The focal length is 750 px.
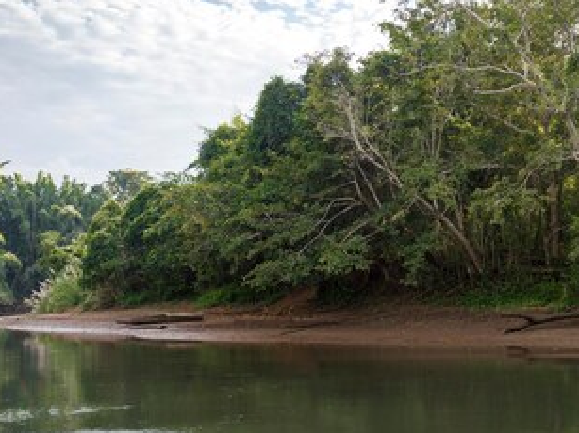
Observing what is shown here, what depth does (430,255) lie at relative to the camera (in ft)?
67.5

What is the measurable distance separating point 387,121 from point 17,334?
1593cm

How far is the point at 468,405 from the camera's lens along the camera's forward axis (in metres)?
6.88

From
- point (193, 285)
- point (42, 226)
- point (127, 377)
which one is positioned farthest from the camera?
point (42, 226)

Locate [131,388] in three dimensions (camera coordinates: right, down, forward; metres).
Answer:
(-1.91, 2.12, 9.41)

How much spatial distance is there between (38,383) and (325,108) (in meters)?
11.1

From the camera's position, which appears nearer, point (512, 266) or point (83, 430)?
point (83, 430)

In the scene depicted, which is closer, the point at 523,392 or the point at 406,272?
the point at 523,392

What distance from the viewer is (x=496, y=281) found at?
19.2m

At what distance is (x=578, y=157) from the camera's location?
50.9 ft

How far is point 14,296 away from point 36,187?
1191cm

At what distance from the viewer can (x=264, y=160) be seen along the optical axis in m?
23.1

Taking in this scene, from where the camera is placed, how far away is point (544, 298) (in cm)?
1758

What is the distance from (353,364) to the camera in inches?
459

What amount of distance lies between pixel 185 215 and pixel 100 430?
1678cm

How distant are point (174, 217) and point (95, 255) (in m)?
9.31

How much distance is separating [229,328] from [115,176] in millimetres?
61378

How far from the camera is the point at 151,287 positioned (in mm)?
32301

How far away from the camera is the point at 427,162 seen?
56.9 ft

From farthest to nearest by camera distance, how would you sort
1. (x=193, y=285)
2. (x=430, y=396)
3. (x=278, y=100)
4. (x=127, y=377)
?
(x=193, y=285), (x=278, y=100), (x=127, y=377), (x=430, y=396)

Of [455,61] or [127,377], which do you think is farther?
[455,61]

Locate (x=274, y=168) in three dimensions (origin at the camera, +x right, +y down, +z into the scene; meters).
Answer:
(-0.37, -1.33, 21.38)

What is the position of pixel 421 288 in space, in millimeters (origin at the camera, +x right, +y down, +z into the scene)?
(3827, 2101, 21300)
